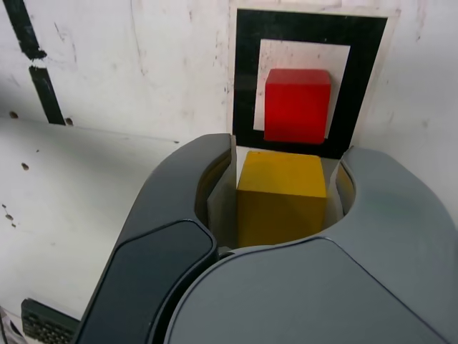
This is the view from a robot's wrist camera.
Hey, how wide's the red cube @ column 298, row 93 in centimetres?
I'd estimate 3.9 cm.
